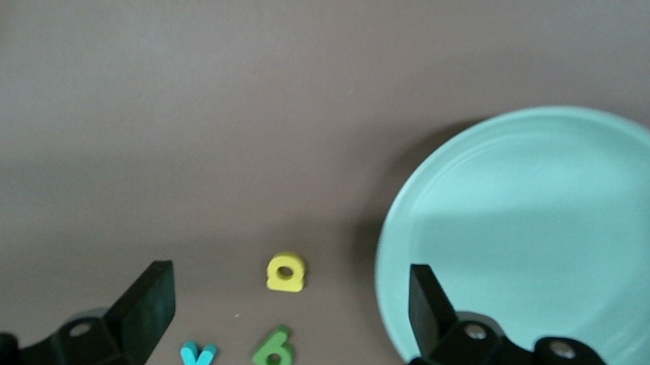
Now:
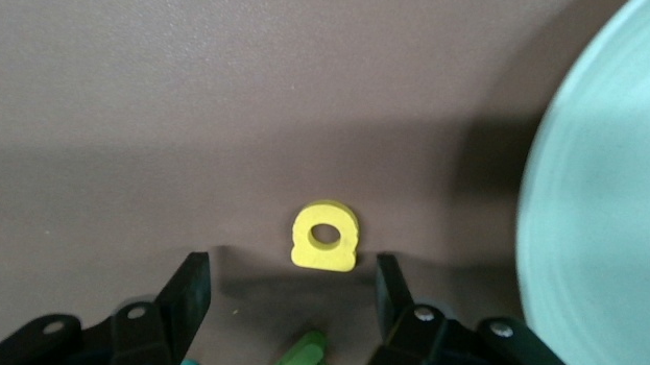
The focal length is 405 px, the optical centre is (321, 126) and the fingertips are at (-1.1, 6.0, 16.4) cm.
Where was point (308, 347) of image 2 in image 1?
[278, 334]
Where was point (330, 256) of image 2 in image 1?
[288, 283]
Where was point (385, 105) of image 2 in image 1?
[315, 202]
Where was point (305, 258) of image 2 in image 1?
[274, 285]
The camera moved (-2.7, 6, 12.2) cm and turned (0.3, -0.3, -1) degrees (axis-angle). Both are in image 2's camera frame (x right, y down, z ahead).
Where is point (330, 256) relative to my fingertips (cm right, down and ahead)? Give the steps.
Match in image 1: (288, 283)
Lens distortion: small
Corrected for the turn = (288, 283) rotated by (-0.3, 0.3, 1) degrees = (287, 285)
Parallax in x = 287 - 330 = -43 px
Pixels from centre = 287 - 321 = -34 px
Depth = (focal length * move right - pixels from centre * move ahead) / parallax = (405 * (-2.7) - (-34) * 12.2) / (-43) = (-1093.5 - (-414.8)) / (-43) = -678.7 / (-43) = 15.8 cm
Right of the camera = (x - centre x) * depth / focal length = (330 - 321) * 15.8 / 405 = 0.4 cm
Down from the camera = (y - centre y) * depth / focal length = (256 - 126) * 15.8 / 405 = 5.1 cm
Offset = (right, down, depth) - fingertips = (0.4, 5.1, 15.8) - (-1.1, 6.0, 16.4) = (1.5, -0.9, -0.6) cm
Would closing now pinch that exact spot? yes
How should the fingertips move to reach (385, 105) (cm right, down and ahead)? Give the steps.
Match in image 1: (315, 202)
Lens distortion: small
Corrected for the turn = (315, 202) rotated by (-0.3, 0.3, 1) degrees = (316, 204)
Parallax in y = 204 - 105 = 99 px
Pixels from centre = 204 - 126 = 78 px
Depth = (focal length * move down - pixels from centre * move ahead) / parallax = (405 * 6 - 78 * 12.2) / 99 = (2430 - 951.6) / 99 = 1478.4 / 99 = 14.9 cm
Right of the camera = (x - centre x) * depth / focal length = (385 - 321) * 14.9 / 405 = 2.4 cm
Down from the camera = (y - centre y) * depth / focal length = (105 - 126) * 14.9 / 405 = -0.8 cm
Offset = (right, down, depth) - fingertips = (2.4, -0.8, 14.9) - (-1.1, 6.0, 16.4) = (3.5, -6.8, -1.5) cm
Would closing now pinch that exact spot? no
